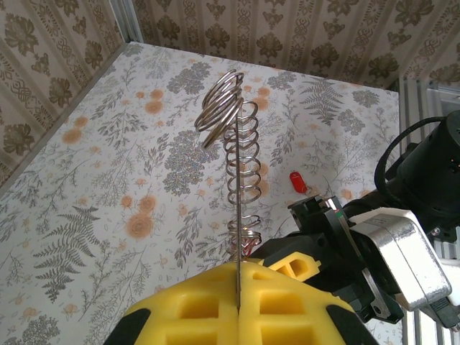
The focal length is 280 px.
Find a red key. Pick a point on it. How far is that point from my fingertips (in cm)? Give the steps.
Where the fingertips would meet: at (237, 275), depth ≈ 9.4 cm
Red key: at (299, 185), depth ≈ 51.9 cm
Forward = object depth − fingertip depth = 51.9 − 9.4 = 42.5 cm
Right of the fingertips ≈ 12.2 cm
Down from the fingertips ≈ -1.2 cm
Straight-line distance = √(forward² + right² + down²) = √(42.5² + 12.2² + (-1.2)²) = 44.2 cm
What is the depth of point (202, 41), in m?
0.769
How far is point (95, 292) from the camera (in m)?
0.425
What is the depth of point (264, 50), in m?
0.733
